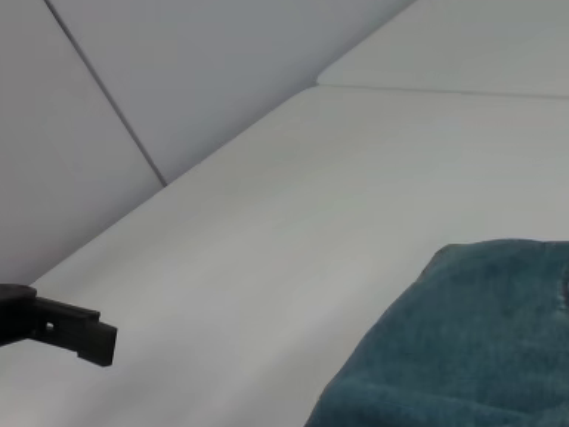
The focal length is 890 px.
The distance between the lens and the spot at (x=476, y=189) is 0.614m.
Subtracting the depth of the spot at (x=195, y=274) from that of the spot at (x=80, y=31) gives 0.130m.
From the lens, the spot at (x=495, y=58) is about 0.791m away.
Along the camera's viewing axis, the spot at (x=188, y=225) is 0.815m out.
The distance between the camera and the spot at (x=246, y=402) comes out to 0.535m.
